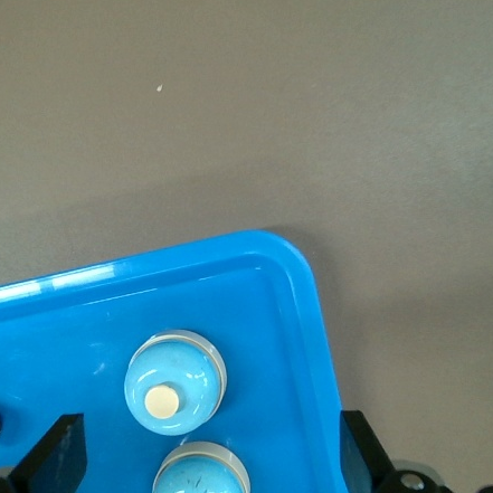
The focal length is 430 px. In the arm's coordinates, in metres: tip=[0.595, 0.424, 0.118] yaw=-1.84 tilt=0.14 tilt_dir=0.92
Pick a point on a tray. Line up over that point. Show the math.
Tray: pixel (38, 350)
Where the gripper would land: (245, 342)
Error right in the picture ≈ -0.144 m
Error up in the picture ≈ -0.009 m
Picture right, in the arm's axes = (cos(yaw), sin(yaw)) = (cos(-1.84), sin(-1.84)) = (-0.266, -0.964)
Picture up, in the arm's axes = (-sin(yaw), cos(yaw)) = (0.964, -0.266)
Move = error right · picture right + error up · picture up = -0.144 · (-0.266, -0.964) + (-0.009) · (0.964, -0.266) = (0.030, 0.141) m
Goal = tip + move = (0.595, 0.424) + (0.030, 0.141) = (0.625, 0.565) m
Length of the move = √(0.030² + 0.141²) = 0.144 m
Lined up before the move (within 0.02 m)? 0.144 ≥ 0.02, so no
